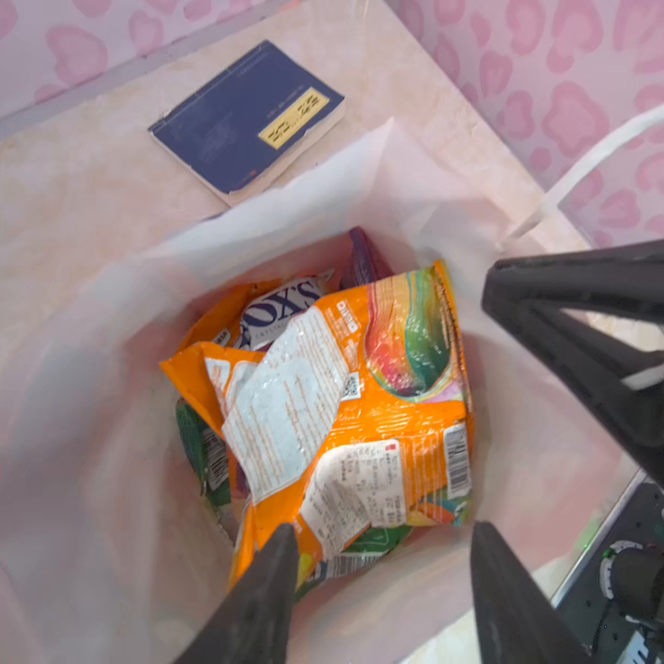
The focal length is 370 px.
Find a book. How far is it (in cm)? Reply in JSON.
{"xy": [239, 130], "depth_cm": 42.2}
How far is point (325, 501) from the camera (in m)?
0.17
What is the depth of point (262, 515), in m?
0.17
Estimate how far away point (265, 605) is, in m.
0.07
